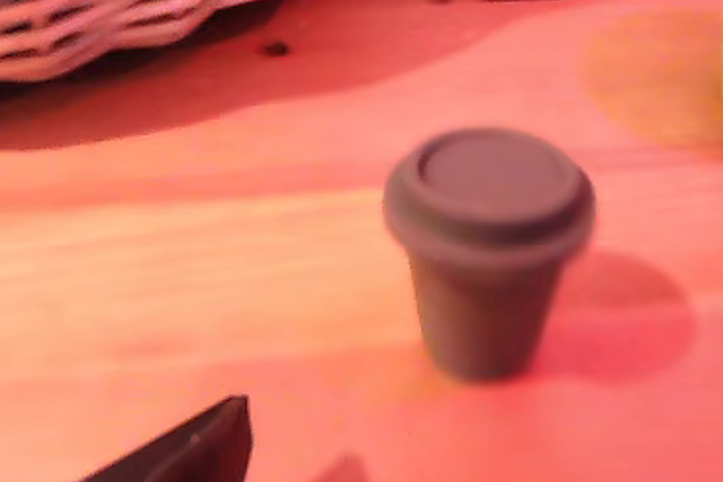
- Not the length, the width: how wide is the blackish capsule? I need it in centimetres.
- Side to side, the width of the blackish capsule is about 3.2cm.
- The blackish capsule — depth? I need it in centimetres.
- The estimated depth of the blackish capsule from the camera is 13.4cm.
